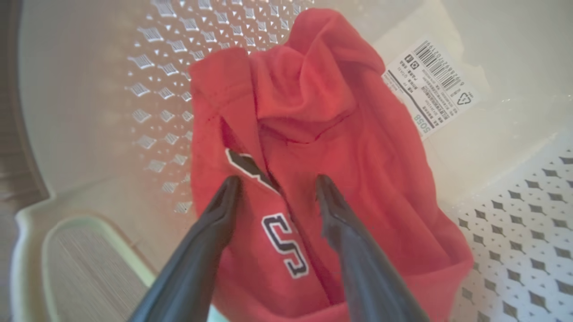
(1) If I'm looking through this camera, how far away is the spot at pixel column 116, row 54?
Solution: 24.7 cm
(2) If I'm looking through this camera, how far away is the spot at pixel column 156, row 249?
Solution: 28.0 cm
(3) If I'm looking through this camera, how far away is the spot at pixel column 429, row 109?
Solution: 16.3 cm
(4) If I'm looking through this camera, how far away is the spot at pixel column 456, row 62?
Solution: 15.3 cm
